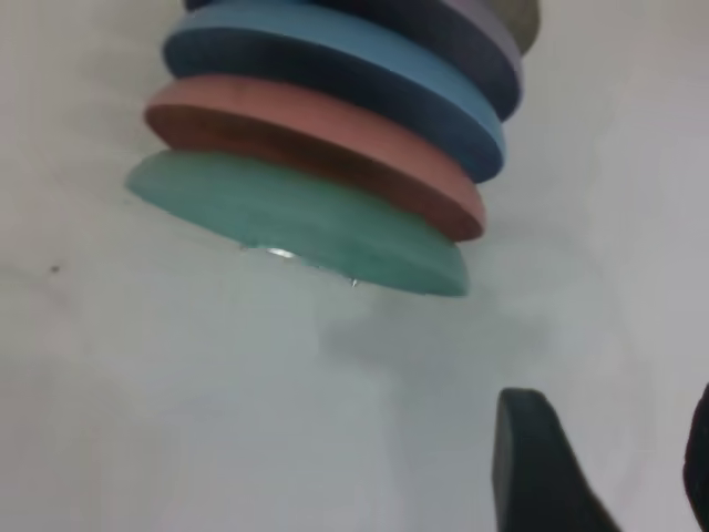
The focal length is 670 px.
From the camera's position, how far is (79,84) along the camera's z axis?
0.491 m

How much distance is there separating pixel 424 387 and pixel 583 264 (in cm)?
15.2

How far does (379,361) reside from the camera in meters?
0.503

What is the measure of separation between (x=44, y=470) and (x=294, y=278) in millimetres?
226

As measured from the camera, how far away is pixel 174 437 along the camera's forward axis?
495 millimetres

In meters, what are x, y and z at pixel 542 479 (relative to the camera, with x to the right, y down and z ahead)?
(0.027, 0.029, 0.093)

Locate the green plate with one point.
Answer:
(300, 222)

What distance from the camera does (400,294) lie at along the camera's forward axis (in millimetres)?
504

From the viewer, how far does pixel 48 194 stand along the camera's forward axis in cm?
49.1

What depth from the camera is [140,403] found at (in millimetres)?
494

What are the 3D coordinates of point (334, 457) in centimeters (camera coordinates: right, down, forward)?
(-1.1, 13.8, 50.0)

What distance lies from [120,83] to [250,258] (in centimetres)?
15.8

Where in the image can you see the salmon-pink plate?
(320, 145)

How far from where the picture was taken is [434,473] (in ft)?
1.654

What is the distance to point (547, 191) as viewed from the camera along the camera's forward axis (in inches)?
20.10

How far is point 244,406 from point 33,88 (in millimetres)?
276
